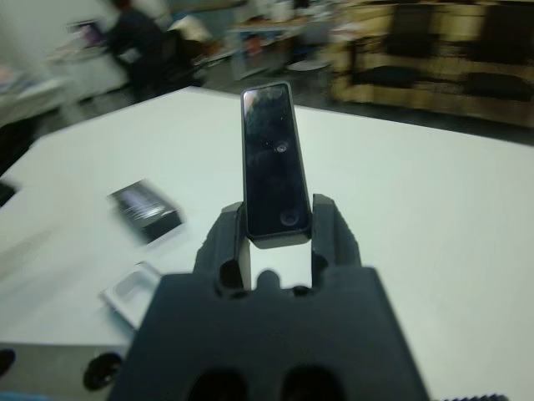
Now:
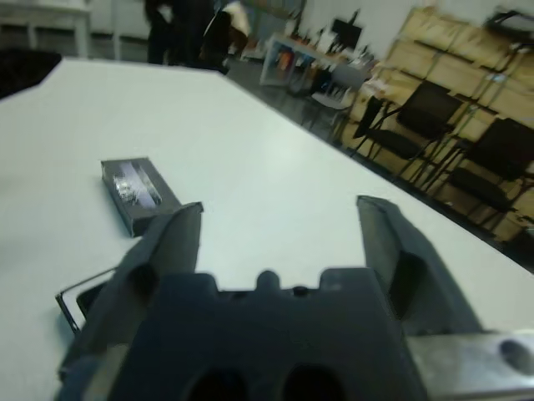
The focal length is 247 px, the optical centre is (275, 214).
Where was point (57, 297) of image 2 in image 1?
[101, 295]
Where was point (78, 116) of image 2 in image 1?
[84, 170]
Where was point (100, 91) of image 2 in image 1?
[95, 144]
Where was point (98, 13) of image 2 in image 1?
[77, 81]
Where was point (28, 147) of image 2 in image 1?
[55, 207]
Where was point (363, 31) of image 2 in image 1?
out of view
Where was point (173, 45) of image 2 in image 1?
[148, 80]
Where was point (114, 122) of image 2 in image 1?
[113, 163]
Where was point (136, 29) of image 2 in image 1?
[112, 82]
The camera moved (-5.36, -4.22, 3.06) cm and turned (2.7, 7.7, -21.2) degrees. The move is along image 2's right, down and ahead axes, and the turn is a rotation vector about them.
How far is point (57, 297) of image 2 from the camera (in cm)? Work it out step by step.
Same point in image 1: (101, 295)
Lens distortion: small
Without the rotation = (101, 295) rotated by (-2.7, -7.7, 21.2) degrees = (21, 234)
Shift in y = 234 - 297 = -63 px
Pixels from centre = 234 - 214 = 20 px
Depth = (focal length * move down - pixels from centre * move ahead) / shift = (247 * (-4.22) - 20 * 3.06) / (-63) = (-1042.34 - 61.2) / (-63) = -1103.54 / (-63) = 17.5 cm
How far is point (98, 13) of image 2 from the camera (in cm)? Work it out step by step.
Same point in image 1: (77, 81)
Lens distortion: too large to triangulate
Estimated depth ≈ 304.6 cm
